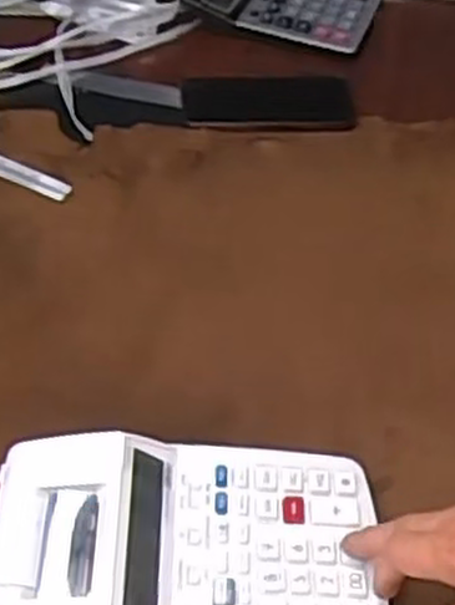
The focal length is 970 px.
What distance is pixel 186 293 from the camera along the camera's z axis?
715mm

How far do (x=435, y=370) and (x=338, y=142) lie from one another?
279mm

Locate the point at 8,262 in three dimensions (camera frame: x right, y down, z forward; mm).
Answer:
(-170, -31, 749)

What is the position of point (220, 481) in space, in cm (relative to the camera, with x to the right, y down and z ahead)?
(-0.5, 11.0, 59.1)

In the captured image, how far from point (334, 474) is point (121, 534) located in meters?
0.141

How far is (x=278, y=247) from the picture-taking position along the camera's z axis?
753 millimetres

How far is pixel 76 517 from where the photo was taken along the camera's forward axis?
55.3cm

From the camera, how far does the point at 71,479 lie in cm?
56.5

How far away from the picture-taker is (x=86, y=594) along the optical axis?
1.692 feet

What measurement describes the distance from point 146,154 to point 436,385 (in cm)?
33.7

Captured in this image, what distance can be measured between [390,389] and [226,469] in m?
0.151

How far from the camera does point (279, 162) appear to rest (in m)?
0.850

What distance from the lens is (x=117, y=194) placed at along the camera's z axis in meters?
0.819

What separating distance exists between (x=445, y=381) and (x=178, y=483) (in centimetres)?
21.7

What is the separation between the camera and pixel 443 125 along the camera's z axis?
913 millimetres

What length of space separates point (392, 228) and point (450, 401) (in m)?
0.171

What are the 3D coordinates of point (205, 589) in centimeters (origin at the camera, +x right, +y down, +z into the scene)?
(-1.3, 16.1, 54.1)

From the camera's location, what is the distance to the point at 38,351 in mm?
685
